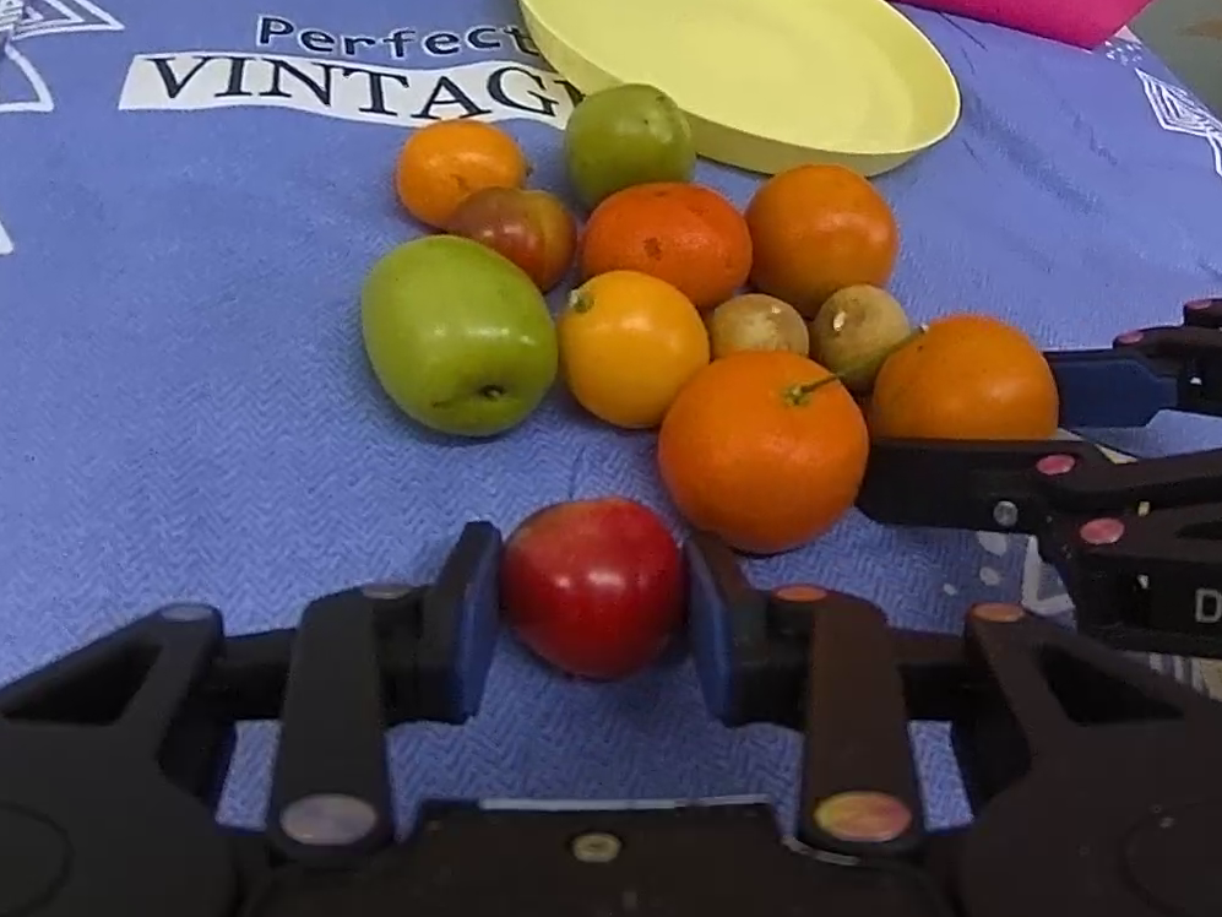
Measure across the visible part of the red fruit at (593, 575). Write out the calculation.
Real span ~ 3.0 cm
Edges: (585, 500), (605, 681)
Apparent span = sqrt((605 - 585)**2 + (681 - 500)**2) = 182 px
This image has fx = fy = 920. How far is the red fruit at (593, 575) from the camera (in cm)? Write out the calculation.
Depth = focal length * real span / apparent span = 920 * 3.0 / 182 = 15.2 cm
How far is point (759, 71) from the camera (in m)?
0.347
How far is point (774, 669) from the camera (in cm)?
10.2
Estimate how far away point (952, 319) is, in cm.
19.7
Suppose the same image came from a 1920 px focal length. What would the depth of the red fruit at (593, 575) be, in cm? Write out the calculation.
Depth = focal length * real span / apparent span = 1920 * 3.0 / 182 = 31.6 cm
